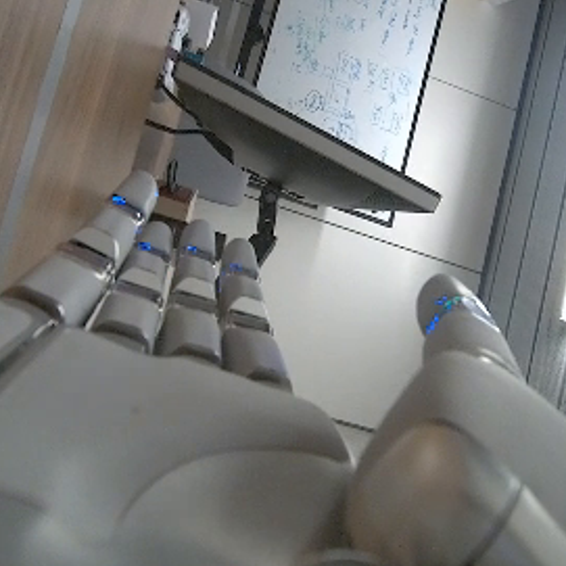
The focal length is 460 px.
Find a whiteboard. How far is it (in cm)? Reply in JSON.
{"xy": [360, 1], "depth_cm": 210.2}
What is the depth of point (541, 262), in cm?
205.5
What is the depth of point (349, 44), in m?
2.089
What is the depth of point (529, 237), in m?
2.175
